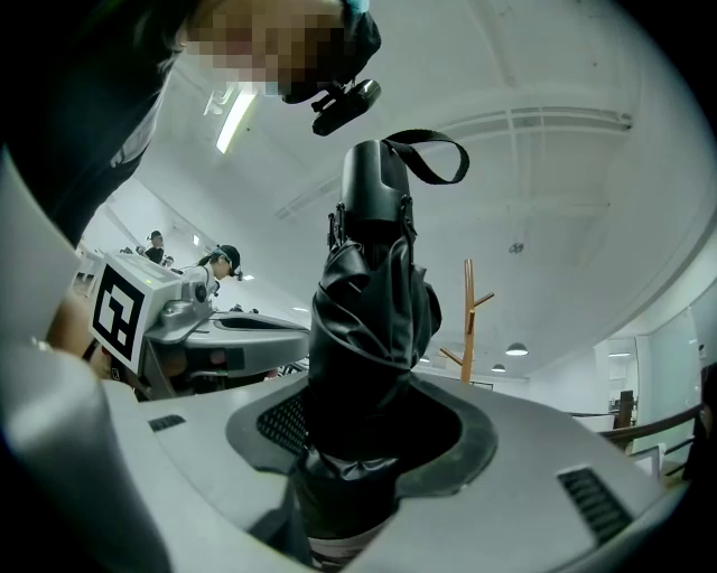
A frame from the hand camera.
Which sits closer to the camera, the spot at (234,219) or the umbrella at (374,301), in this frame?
the umbrella at (374,301)
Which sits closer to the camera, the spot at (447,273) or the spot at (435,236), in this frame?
the spot at (435,236)
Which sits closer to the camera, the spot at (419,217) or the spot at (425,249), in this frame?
the spot at (419,217)
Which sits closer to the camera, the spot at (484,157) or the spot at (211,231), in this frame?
the spot at (484,157)
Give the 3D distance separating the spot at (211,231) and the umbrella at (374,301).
4.44 m
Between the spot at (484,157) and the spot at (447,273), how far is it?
2.49 m
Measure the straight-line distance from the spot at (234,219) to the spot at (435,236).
4.05 m
